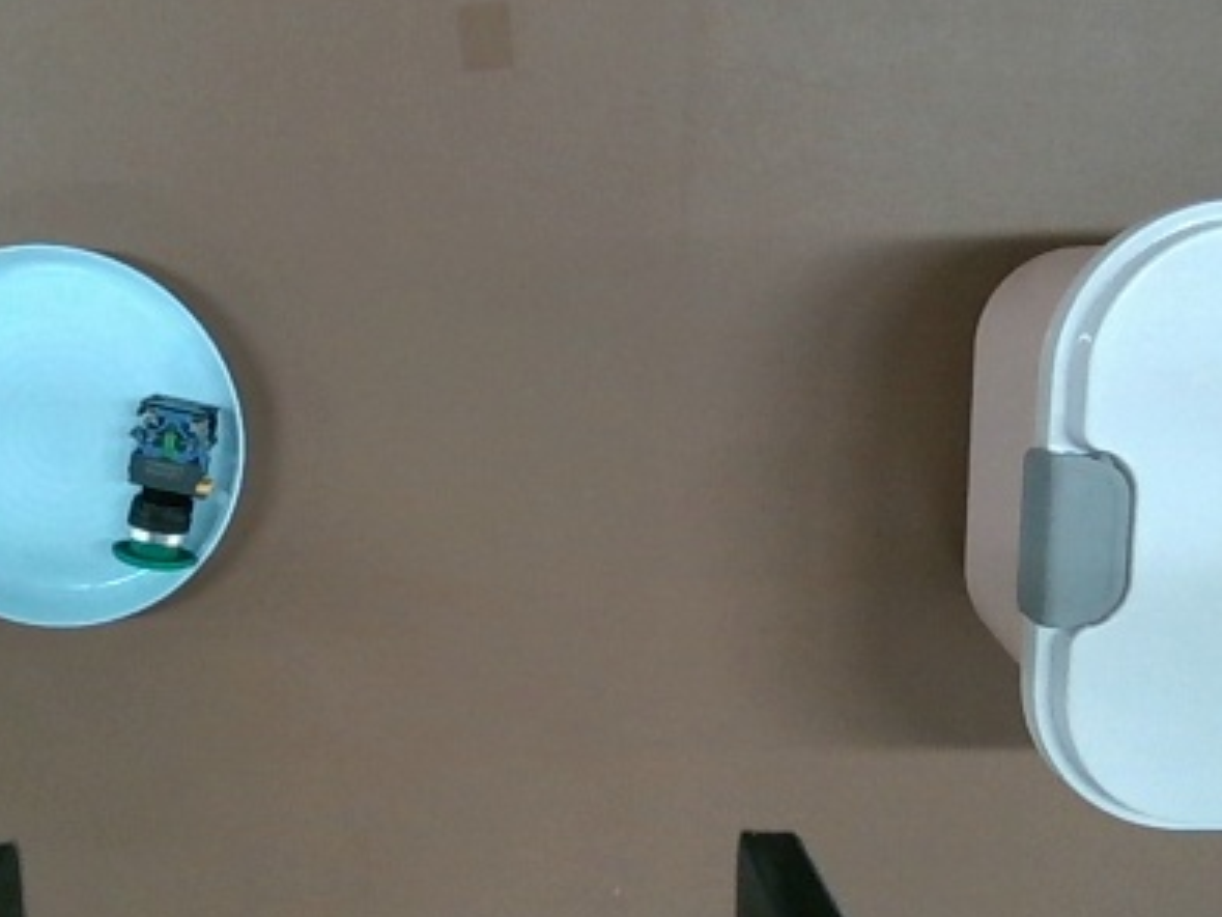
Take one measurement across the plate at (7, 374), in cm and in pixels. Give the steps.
Real size ≈ 18.2 cm
Edge pixels: (49, 247), (49, 626)
Size in the image = 626 − 247 = 379 px
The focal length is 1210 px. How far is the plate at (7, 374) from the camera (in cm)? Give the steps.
Distance = focal length × real size / size in the image = 1210 × 18.2 / 379 = 58.1 cm
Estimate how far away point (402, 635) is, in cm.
59.6
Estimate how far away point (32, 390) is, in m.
0.578
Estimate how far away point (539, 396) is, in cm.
57.4
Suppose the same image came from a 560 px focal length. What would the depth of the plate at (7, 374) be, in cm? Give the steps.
Distance = focal length × real size / size in the image = 560 × 18.2 / 379 = 26.9 cm
